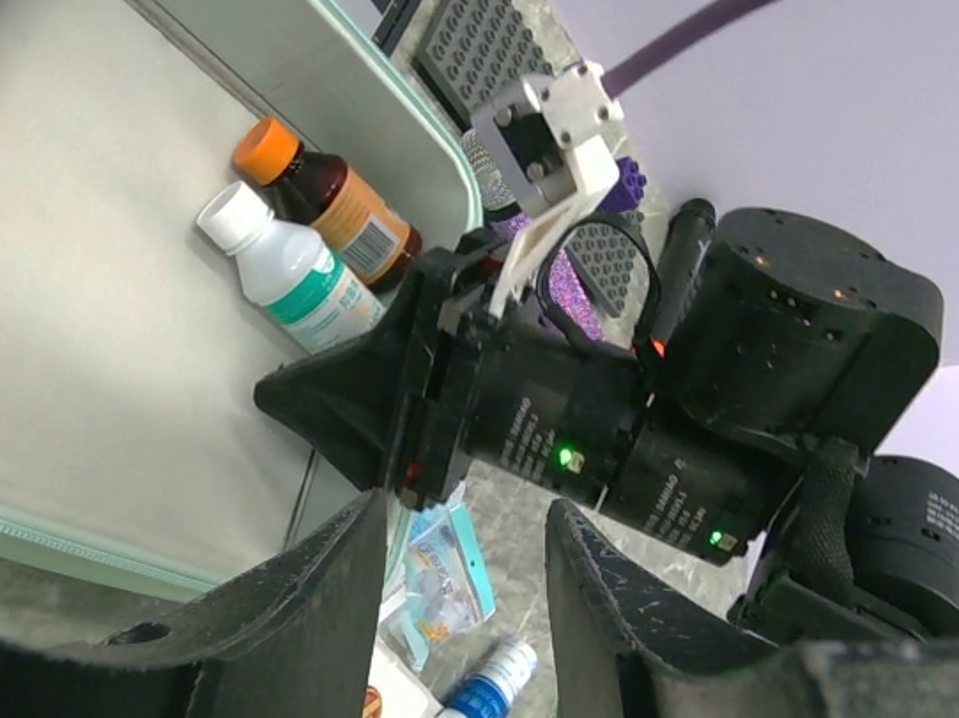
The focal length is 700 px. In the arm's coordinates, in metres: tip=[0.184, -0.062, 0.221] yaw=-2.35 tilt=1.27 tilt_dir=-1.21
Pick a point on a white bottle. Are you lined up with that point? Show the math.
White bottle: pixel (305, 287)
Where the gripper would land, going straight down: (53, 522)
Error right in the picture ≈ 0.079 m
Error up in the picture ≈ 0.113 m
Picture right, in the arm's axes = (cos(yaw), sin(yaw)) = (cos(-2.35), sin(-2.35)) = (-0.703, -0.711)
Picture up, in the arm's axes = (-sin(yaw), cos(yaw)) = (0.711, -0.703)
Move = error right · picture right + error up · picture up = 0.079 · (-0.703, -0.711) + 0.113 · (0.711, -0.703) = (0.025, -0.136) m
Goal = tip + move = (0.184, -0.062) + (0.025, -0.136) = (0.209, -0.198) m
Distance to move = √(0.025² + (-0.136)²) = 0.138 m
Lined up (within 0.02 m)? 0.138 ≥ 0.02, so no
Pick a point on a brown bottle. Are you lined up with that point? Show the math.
Brown bottle: pixel (321, 193)
Where the gripper would land, going straight down: (53, 522)
Error right in the picture ≈ 0.087 m
Error up in the picture ≈ 0.166 m
Picture right, in the arm's axes = (cos(yaw), sin(yaw)) = (cos(-2.35), sin(-2.35)) = (-0.703, -0.711)
Picture up, in the arm's axes = (-sin(yaw), cos(yaw)) = (0.711, -0.703)
Move = error right · picture right + error up · picture up = 0.087 · (-0.703, -0.711) + 0.166 · (0.711, -0.703) = (0.057, -0.179) m
Goal = tip + move = (0.184, -0.062) + (0.057, -0.179) = (0.241, -0.241) m
Distance to move = √(0.057² + (-0.179)²) = 0.188 m
Lined up (within 0.02 m)? 0.188 ≥ 0.02, so no
